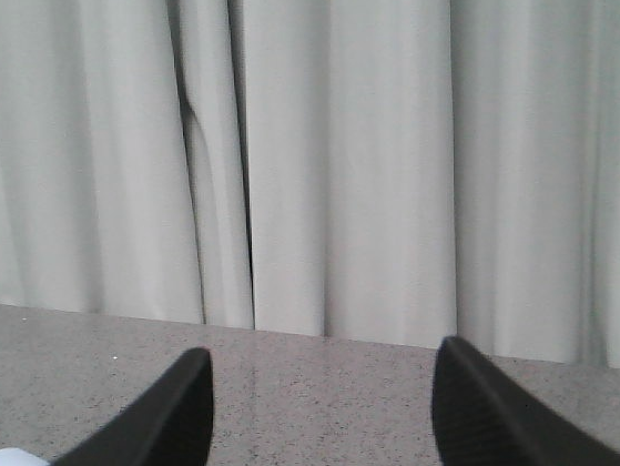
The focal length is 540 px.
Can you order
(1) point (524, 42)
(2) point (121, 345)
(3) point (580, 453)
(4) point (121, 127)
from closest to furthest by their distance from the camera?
(3) point (580, 453) < (1) point (524, 42) < (2) point (121, 345) < (4) point (121, 127)

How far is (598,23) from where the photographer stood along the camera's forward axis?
0.572 metres

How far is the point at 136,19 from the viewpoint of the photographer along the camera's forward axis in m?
0.686

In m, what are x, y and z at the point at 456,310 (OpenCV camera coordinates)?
(0.180, 0.095, 0.661)

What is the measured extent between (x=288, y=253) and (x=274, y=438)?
26.5 centimetres

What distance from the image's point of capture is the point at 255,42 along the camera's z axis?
0.651m

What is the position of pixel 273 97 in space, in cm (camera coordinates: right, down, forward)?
(-4.4, -16.5, 66.0)

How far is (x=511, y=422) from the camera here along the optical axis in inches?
3.10

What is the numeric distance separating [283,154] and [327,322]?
0.750ft

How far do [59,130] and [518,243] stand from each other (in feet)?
2.028

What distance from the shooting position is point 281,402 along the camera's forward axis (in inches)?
21.34

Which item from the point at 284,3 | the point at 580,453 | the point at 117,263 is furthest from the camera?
the point at 117,263

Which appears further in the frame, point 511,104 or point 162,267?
point 162,267

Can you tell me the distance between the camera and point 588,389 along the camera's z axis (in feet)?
1.841

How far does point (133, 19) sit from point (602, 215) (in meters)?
0.605

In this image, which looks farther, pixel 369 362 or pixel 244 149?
pixel 244 149

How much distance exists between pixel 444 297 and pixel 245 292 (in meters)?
0.260

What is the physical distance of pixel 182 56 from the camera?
707 mm

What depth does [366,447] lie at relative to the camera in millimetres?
466

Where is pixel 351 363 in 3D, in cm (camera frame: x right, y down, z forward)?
(4.7, 15.0, 62.5)

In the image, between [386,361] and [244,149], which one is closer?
[386,361]

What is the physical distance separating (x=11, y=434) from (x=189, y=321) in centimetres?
28.6

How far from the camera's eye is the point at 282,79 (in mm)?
653
